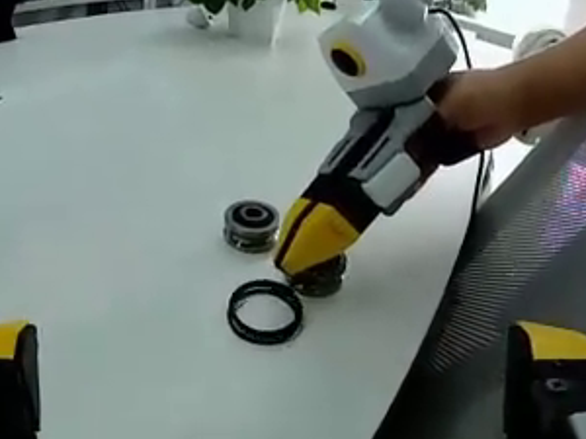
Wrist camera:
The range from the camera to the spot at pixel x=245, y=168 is 40 centimetres.
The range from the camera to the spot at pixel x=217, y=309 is 25 centimetres.
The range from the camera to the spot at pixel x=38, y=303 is 22 centimetres.
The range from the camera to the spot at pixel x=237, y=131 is 47 centimetres.
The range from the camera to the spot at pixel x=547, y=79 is 25 centimetres.
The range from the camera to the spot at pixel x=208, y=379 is 21 centimetres.
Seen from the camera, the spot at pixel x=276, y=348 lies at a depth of 23 centimetres.
